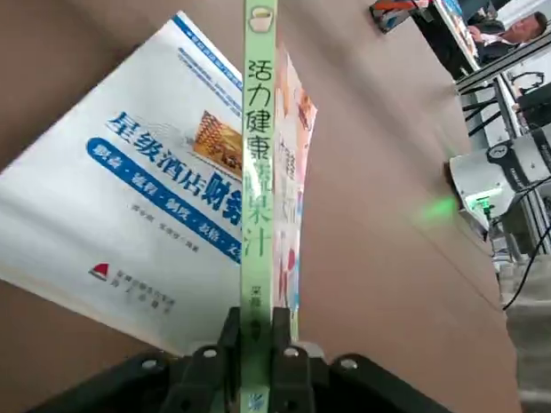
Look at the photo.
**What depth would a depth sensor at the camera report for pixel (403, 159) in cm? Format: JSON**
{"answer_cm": 67.9}

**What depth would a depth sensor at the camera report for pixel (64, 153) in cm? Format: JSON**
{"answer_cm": 19.5}

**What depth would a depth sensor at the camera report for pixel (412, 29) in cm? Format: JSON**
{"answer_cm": 115.3}

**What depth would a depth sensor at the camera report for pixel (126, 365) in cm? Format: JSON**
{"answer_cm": 10.2}

